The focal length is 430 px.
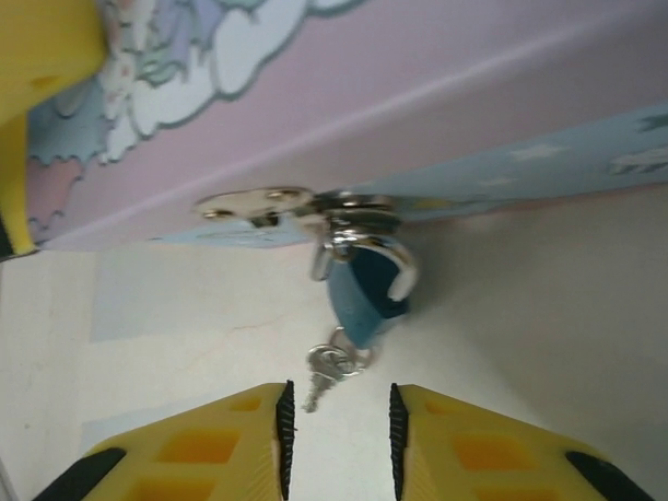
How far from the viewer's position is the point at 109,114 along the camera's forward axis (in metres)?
0.08

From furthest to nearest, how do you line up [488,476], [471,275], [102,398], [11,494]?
[11,494] → [102,398] → [471,275] → [488,476]

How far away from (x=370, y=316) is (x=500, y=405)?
3.7cm

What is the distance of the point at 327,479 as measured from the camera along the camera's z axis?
0.451 feet

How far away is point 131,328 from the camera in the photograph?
24.3 cm

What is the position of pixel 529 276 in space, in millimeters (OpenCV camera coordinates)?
(45, 6, 98)

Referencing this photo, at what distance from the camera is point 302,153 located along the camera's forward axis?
4.9cm

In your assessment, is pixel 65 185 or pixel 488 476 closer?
pixel 488 476

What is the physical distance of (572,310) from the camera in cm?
9.1

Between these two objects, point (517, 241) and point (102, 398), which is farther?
point (102, 398)

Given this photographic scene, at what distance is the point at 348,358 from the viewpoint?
0.433 ft

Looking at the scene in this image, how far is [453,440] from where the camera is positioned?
6.9 centimetres

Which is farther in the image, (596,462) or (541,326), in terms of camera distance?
(541,326)

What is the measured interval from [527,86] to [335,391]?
0.384 feet

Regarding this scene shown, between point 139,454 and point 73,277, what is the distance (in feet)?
1.00

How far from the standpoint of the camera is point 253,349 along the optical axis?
6.53 inches

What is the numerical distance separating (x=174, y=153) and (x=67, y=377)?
1.087ft

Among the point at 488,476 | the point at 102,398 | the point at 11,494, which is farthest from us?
the point at 11,494

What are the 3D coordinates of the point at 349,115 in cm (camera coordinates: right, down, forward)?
(0.2, -1.3, 4.2)

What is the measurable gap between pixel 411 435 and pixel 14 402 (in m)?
0.51

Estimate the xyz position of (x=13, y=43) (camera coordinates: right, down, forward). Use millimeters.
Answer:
(-48, -31, 64)

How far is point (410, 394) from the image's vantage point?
84 millimetres

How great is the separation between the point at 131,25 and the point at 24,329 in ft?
1.48
